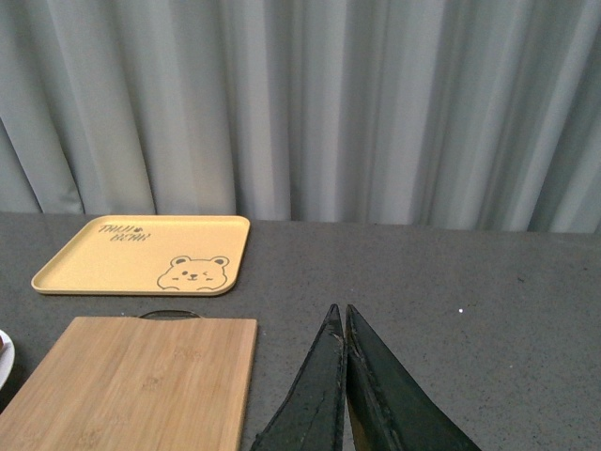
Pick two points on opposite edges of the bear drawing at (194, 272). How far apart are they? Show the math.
True size ≈ 9.4 cm
Edges: (165, 272), (225, 274)
Apparent size = √((225 - 165)² + (274 - 272)²) = 60 px
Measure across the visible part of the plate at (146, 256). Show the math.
True size ≈ 31.0 cm
Edges: (54, 255), (241, 255)
Apparent size = 241 - 54 = 187 px
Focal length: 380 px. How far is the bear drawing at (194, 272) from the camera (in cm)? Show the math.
Distance from the camera = focal length · true size / apparent size = 380 · 9.4 / 60 = 59.5 cm
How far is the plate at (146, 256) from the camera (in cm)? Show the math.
Distance from the camera = focal length · true size / apparent size = 380 · 31.0 / 187 = 63.0 cm
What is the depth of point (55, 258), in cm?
60.7
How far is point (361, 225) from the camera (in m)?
0.734
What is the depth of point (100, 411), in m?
0.371
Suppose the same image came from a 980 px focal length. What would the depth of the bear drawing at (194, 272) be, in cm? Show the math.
Distance from the camera = focal length · true size / apparent size = 980 · 9.4 / 60 = 153.5 cm
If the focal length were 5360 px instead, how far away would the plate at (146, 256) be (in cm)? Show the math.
Distance from the camera = focal length · true size / apparent size = 5360 · 31.0 / 187 = 888.6 cm
